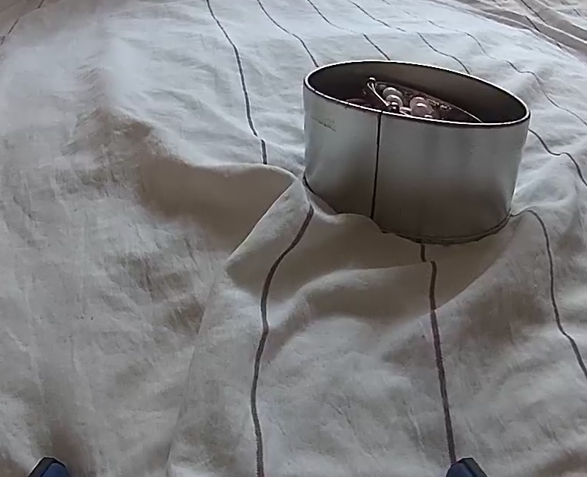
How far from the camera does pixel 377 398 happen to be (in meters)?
0.117

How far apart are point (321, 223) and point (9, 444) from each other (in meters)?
0.109

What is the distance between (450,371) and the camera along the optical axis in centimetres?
12.4

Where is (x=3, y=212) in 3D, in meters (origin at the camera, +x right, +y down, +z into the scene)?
(-0.114, -0.016, 0.158)

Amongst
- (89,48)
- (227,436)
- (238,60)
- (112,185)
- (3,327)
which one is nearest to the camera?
(227,436)

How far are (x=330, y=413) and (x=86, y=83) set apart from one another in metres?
0.221

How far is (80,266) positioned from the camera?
13.8 cm

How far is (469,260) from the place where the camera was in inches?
6.31

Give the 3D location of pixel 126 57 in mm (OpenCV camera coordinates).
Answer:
(-108, -128, 282)

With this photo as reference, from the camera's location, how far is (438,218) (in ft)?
0.555

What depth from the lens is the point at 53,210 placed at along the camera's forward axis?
158 mm

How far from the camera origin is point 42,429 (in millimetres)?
95

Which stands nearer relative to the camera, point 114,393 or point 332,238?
point 114,393

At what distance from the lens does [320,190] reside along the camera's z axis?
0.620ft

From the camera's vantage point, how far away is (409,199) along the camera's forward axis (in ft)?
0.549

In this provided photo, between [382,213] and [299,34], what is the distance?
0.249 metres

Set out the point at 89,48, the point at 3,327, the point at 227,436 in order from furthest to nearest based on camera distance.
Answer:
the point at 89,48 > the point at 3,327 > the point at 227,436

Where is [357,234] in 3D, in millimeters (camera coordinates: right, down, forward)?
(22, -2, 158)

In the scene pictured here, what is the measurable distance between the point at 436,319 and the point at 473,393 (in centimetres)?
2.5

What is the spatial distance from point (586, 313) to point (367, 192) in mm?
95

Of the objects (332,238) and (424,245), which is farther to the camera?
(424,245)

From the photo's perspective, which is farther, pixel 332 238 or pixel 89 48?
pixel 89 48

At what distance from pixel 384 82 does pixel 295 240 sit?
0.125 metres
